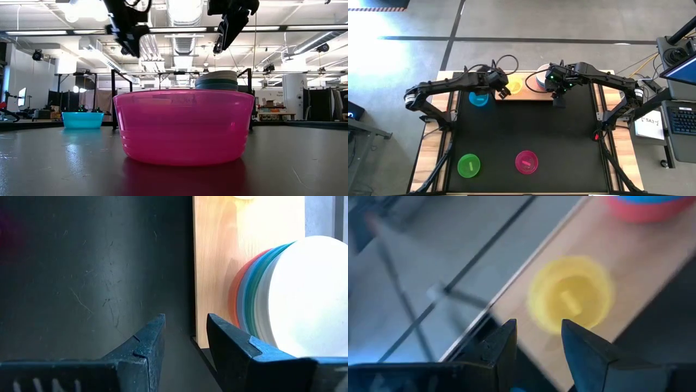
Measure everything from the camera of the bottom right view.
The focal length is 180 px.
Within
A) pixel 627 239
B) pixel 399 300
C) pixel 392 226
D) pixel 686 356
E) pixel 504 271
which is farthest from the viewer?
pixel 392 226

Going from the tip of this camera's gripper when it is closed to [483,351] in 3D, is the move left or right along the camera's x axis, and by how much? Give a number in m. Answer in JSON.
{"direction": "left", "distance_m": 0.025}

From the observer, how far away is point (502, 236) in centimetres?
153.4

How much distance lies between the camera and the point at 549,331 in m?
0.295

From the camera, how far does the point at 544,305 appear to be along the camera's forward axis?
1.030ft

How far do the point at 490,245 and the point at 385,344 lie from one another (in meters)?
1.382

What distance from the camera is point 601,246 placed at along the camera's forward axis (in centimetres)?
30.9

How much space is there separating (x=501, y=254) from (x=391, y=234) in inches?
72.29

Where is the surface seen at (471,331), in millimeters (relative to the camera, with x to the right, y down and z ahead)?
(-112, 76, 378)

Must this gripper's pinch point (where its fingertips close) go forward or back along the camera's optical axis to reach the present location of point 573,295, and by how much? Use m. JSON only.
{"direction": "forward", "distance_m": 0.190}

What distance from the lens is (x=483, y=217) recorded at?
5.673 ft

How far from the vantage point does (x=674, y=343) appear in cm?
26.1

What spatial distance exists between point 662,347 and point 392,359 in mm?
2021

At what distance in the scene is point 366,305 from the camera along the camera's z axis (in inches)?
79.10

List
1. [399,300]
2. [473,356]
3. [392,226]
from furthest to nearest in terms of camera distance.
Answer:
[392,226] > [399,300] > [473,356]

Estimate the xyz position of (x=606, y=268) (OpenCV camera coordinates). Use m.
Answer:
(0.140, -0.045, 0.293)

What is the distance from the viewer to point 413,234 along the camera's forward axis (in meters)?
2.112

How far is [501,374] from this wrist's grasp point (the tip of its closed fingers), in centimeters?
4.8

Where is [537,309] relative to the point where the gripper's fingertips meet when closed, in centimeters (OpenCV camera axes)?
(1.5, 0.5, 20.6)

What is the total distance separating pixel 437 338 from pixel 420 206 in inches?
71.29

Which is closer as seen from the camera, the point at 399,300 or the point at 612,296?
the point at 612,296

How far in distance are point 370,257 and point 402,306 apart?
1.137 metres

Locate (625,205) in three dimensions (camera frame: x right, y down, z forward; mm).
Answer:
(139, -123, 237)

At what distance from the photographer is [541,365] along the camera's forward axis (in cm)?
28.1

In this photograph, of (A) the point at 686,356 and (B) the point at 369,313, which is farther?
(B) the point at 369,313

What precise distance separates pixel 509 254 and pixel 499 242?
0.193m
